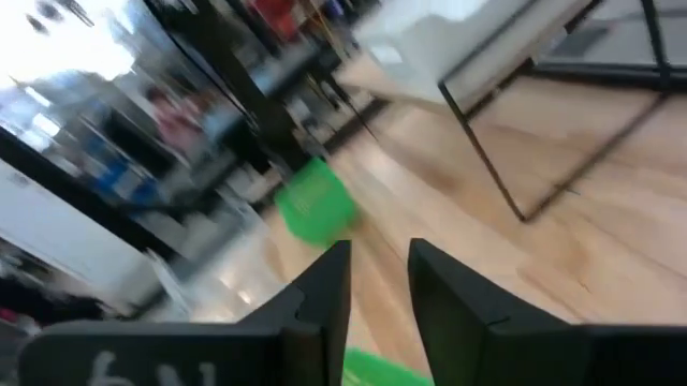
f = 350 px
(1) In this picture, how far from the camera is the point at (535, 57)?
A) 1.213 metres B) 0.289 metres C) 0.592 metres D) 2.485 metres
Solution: B
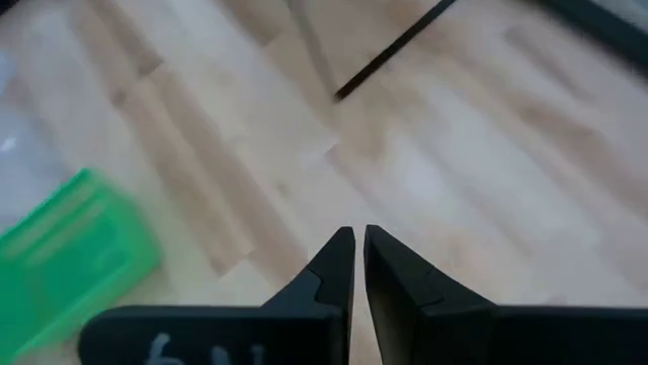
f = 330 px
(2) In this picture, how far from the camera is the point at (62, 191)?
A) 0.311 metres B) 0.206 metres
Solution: A
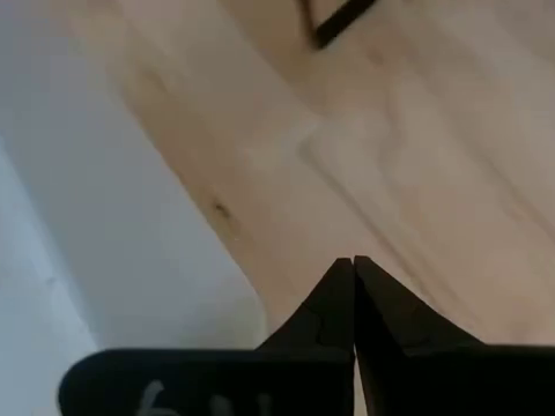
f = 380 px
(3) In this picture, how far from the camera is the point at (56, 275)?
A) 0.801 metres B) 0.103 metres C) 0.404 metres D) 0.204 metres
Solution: D
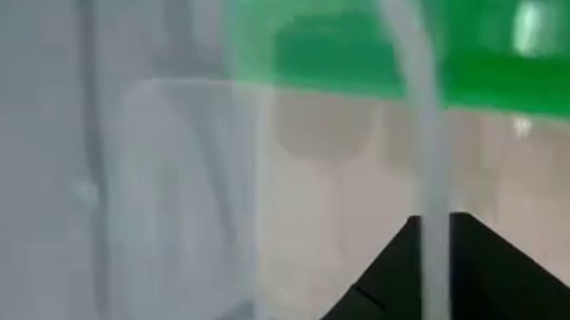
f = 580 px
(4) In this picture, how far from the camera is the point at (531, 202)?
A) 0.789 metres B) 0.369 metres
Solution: B
